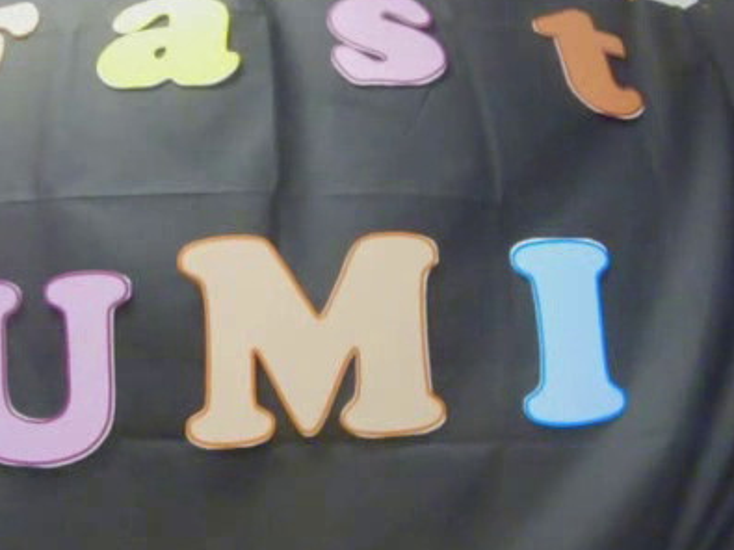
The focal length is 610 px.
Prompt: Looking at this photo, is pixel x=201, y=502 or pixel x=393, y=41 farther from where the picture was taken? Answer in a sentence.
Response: The farther one is pixel x=393, y=41.

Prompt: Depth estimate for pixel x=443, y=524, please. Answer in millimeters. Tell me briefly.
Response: About 747 millimeters from the camera.

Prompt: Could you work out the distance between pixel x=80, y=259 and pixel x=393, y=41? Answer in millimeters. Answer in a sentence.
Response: The distance is about 657 millimeters.

